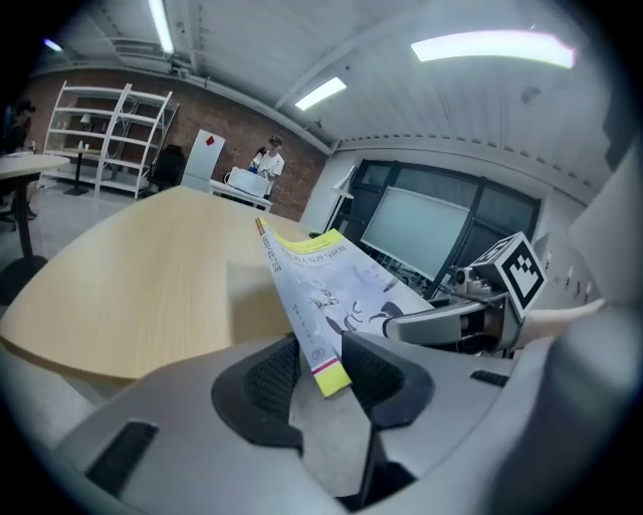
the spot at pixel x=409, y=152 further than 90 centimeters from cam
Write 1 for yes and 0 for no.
1
